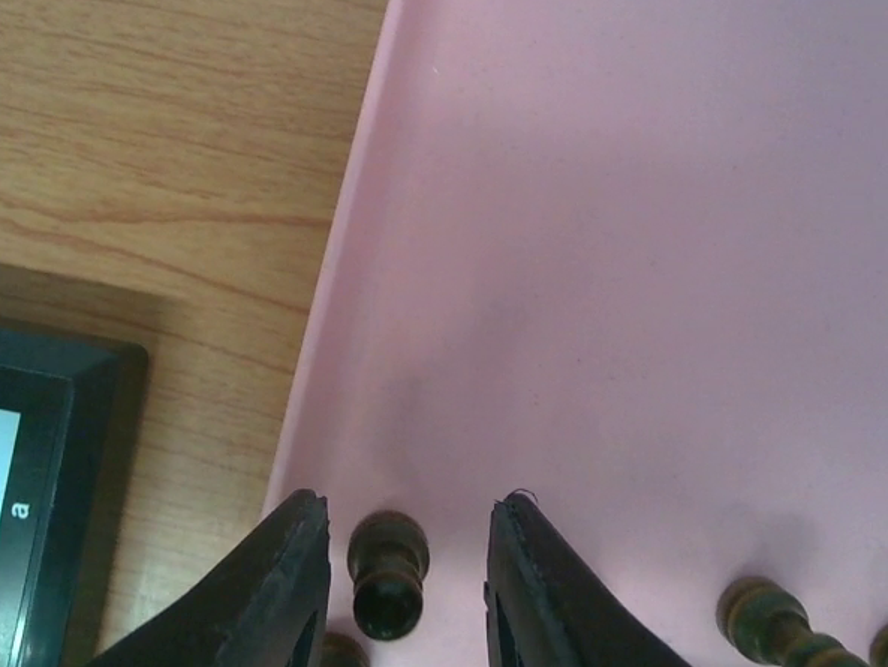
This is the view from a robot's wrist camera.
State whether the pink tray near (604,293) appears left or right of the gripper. Right.
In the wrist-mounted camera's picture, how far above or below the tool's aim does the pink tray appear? 2.5 cm up.
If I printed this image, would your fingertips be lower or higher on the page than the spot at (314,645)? Higher.
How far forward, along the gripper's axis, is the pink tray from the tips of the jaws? Roughly 3.9 cm.
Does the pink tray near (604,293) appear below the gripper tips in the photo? No.
